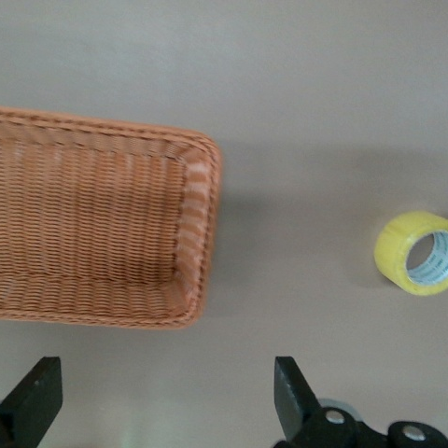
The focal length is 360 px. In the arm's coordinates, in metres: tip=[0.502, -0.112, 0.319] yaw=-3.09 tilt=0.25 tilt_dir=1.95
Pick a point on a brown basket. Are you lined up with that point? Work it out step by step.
Brown basket: pixel (37, 215)
Where the gripper would land: (162, 198)
Offset right in the image ≈ -0.157 m
Offset up in the image ≈ -0.014 m
Image right, in the arm's axes = (cos(yaw), sin(yaw)) = (cos(-3.09), sin(-3.09)) = (-0.999, -0.052)
Image up, in the arm's axes = (-sin(yaw), cos(yaw)) = (0.052, -0.999)
Move = offset right × image right + offset up × image up = -0.157 × (-0.999, -0.052) + (-0.014) × (0.052, -0.999) = (0.156, 0.022) m
Target = tip + move = (0.502, -0.112) + (0.156, 0.022) = (0.658, -0.090) m
Length of the move = √(0.156² + 0.022²) = 0.158 m
Lined up (within 0.02 m)? 0.158 ≥ 0.02, so no
